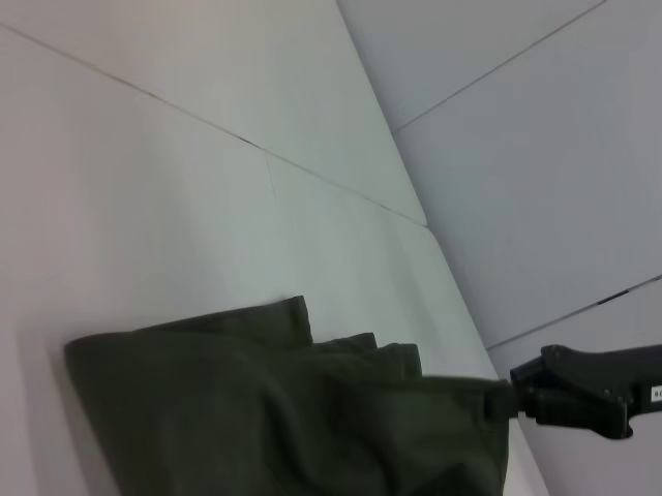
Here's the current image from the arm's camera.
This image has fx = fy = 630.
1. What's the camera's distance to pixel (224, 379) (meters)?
Roughly 0.347 meters from the viewpoint.
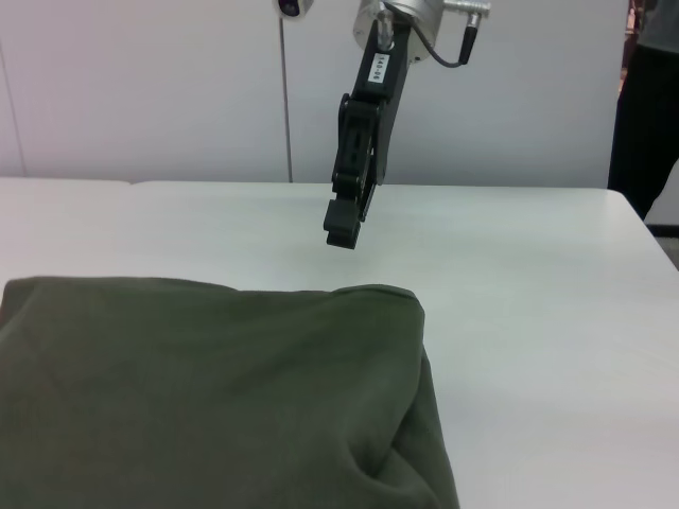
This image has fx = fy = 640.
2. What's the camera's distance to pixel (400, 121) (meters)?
Roughly 0.762 meters from the viewpoint.
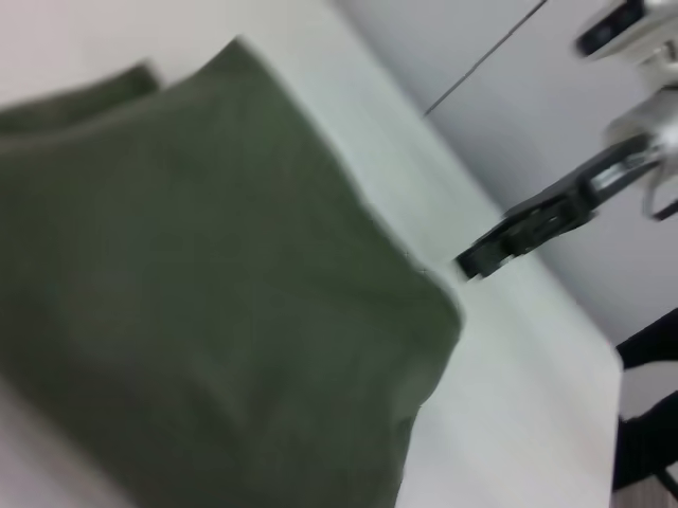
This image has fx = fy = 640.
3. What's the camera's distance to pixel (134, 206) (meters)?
Roughly 0.259 meters from the viewpoint.
